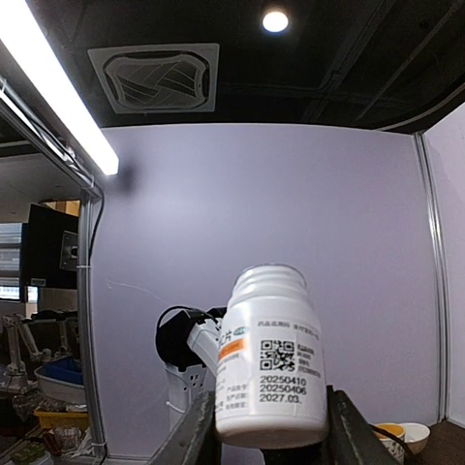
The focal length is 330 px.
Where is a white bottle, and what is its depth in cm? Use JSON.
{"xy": [271, 383], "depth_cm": 7.5}
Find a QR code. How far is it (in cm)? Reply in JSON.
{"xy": [277, 353], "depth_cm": 8.2}
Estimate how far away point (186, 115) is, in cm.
306.0
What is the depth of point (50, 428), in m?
0.720
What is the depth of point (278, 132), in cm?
92.6
